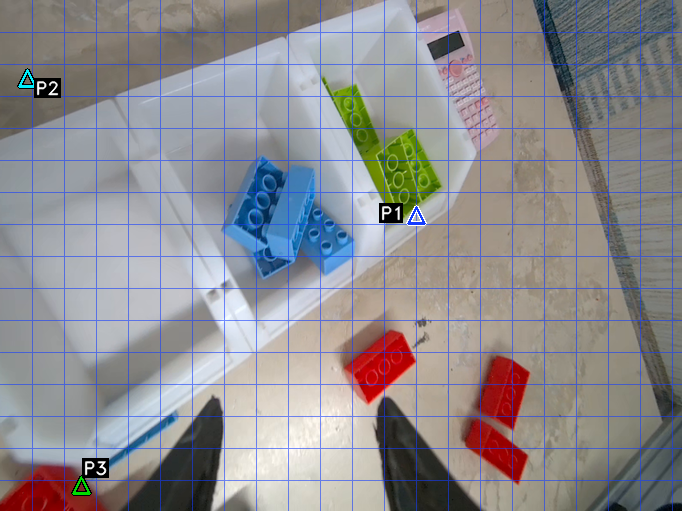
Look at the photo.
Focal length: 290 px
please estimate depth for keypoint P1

approx. 11.1 inches

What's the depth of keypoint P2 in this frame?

approx. 7.2 inches

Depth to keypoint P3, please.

approx. 7.3 inches

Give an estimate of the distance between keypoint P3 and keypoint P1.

approx. 13.1 inches

